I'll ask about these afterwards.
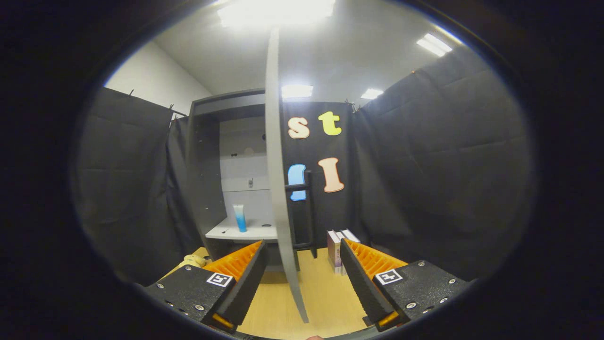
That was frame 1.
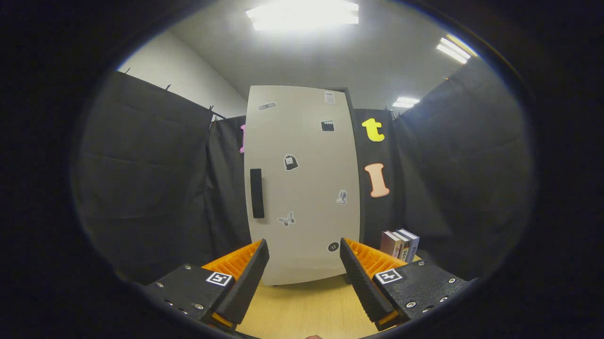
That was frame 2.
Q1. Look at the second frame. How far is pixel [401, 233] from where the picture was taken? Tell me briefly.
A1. Depth: 53.5 cm.

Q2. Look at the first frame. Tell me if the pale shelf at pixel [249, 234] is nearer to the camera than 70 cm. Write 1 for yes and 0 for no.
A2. 1

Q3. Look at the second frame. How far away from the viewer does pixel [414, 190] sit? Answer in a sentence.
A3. It's about 97.3 cm away.

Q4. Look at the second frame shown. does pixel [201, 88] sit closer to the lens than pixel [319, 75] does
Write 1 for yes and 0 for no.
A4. 1

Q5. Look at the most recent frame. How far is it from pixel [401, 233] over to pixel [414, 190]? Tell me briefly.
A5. ~62.0 cm

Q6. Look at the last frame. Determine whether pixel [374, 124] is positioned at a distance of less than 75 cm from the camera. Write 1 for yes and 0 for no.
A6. 0

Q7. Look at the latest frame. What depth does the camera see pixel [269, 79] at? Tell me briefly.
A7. Depth: 209.7 cm.

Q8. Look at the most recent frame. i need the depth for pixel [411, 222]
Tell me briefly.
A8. Depth: 91.6 cm.

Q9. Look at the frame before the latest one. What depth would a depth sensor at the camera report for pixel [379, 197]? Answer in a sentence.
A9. It's 104.0 cm away.

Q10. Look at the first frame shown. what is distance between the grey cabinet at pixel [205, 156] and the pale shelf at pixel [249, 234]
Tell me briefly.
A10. Looks like 43.4 cm.

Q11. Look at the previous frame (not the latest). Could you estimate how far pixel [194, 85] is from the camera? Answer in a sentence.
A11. That's 157.9 cm.

